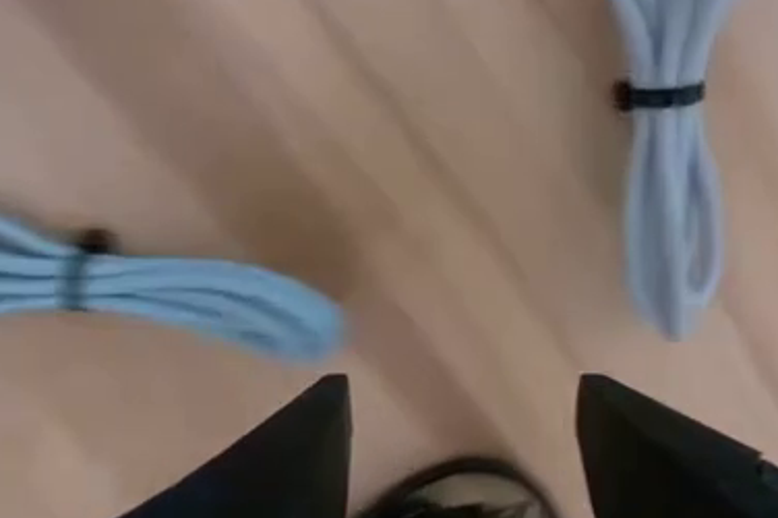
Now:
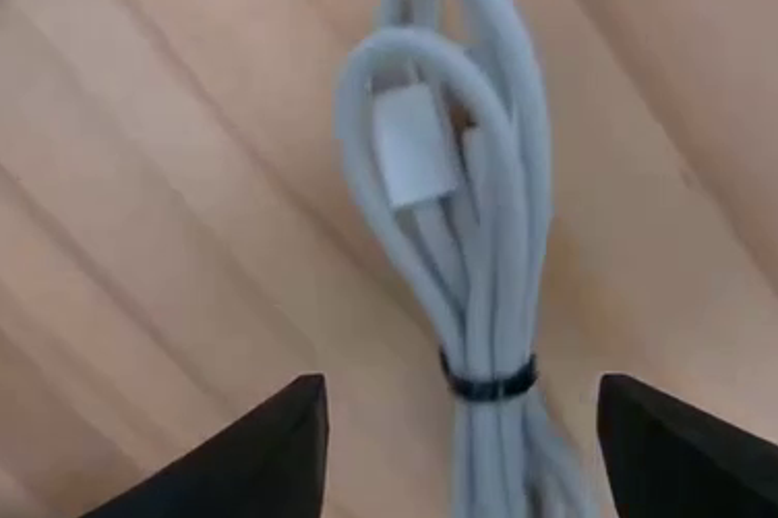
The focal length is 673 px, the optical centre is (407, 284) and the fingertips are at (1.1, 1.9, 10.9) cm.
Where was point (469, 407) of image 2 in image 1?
[653, 114]
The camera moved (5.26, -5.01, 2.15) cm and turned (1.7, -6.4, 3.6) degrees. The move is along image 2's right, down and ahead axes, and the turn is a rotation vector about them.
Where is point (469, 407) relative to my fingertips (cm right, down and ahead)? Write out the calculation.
Same point in image 1: (653, 114)
Lens distortion: small
With the camera's turn undone = (653, 114) rotated by (-1.7, 6.4, -3.6) degrees = (729, 109)
Shift in y = 109 - 407 = -298 px
Pixels from centre = 109 - 284 = -175 px
Depth = (focal length × move down - pixels from centre × move ahead) / shift = (673 × (-5.01) - (-175) × 2.15) / (-298) = (-3371.73 - (-376.25)) / (-298) = -2995.48 / (-298) = 10.1 cm
Right of the camera = (x - centre x) × depth / focal length = (469 - 407) × 10.1 / 673 = 0.9 cm
Down from the camera = (y - centre y) × depth / focal length = (407 - 284) × 10.1 / 673 = 1.8 cm
From the fingertips = (right, down, depth) - fingertips = (0.9, 1.8, 10.1) - (1.1, 1.9, 10.9) = (-0.2, -0.1, -0.8) cm
Would closing now pinch that exact spot? yes
